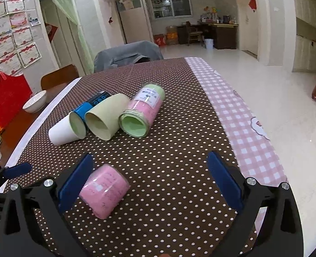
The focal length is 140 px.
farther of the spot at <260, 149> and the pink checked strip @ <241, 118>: pink checked strip @ <241, 118>
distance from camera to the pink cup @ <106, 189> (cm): 17
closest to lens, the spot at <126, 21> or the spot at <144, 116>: spot at <144, 116>
